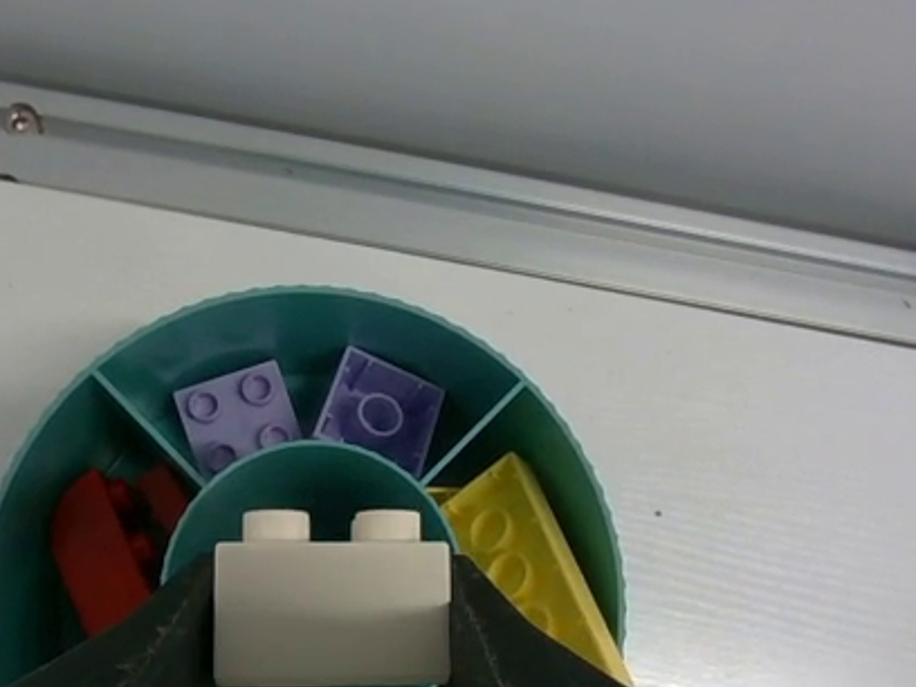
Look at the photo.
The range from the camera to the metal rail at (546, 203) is 13.7 in.
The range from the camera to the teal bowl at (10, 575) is 8.3 in.
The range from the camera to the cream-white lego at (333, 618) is 5.0 in.
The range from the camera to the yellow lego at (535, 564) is 8.7 in.
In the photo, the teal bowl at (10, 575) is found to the left of the gripper.
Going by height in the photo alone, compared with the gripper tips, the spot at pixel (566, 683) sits lower.
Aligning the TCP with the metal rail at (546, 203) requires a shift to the right.
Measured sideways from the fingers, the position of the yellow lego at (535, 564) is 1.9 in right.
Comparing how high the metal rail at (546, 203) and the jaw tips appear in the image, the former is higher.
